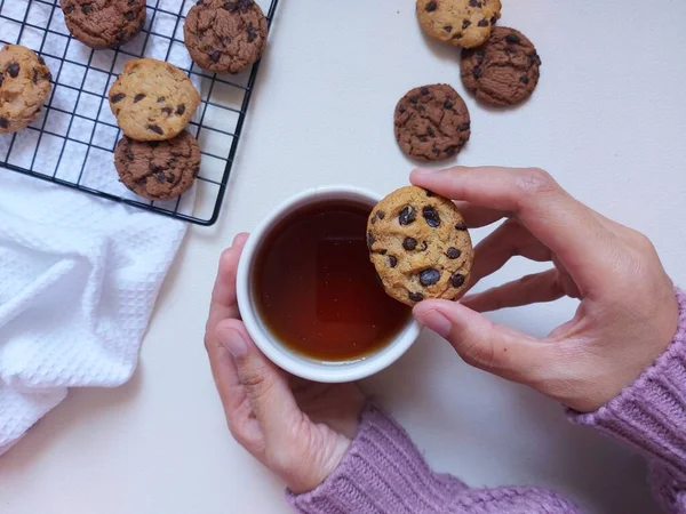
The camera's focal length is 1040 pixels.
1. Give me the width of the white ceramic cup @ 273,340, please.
Around 9 centimeters.
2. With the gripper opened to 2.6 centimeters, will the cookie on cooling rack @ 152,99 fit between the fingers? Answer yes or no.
No.
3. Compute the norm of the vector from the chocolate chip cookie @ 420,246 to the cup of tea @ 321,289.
Around 7 centimeters.
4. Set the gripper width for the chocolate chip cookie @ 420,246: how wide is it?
Around 5 centimeters.
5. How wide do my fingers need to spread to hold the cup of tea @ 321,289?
Around 9 centimeters.
